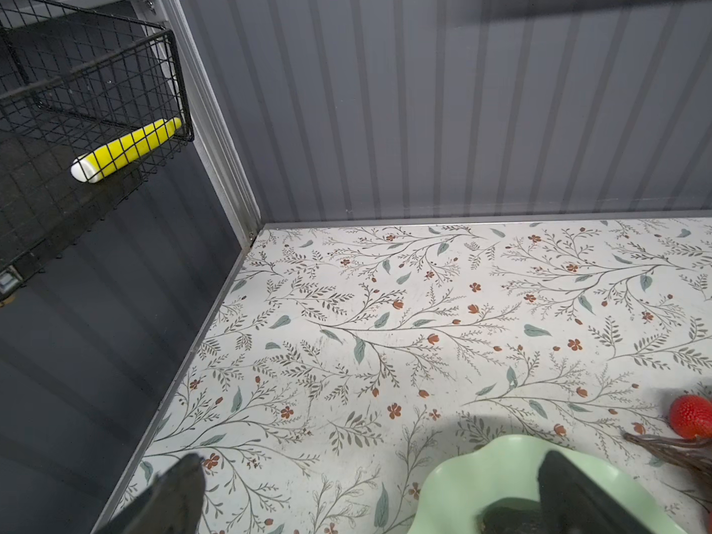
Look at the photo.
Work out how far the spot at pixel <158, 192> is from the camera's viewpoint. roughly 50 cm
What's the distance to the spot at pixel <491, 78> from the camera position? roughly 49 cm
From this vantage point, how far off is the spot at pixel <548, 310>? roughly 44 cm
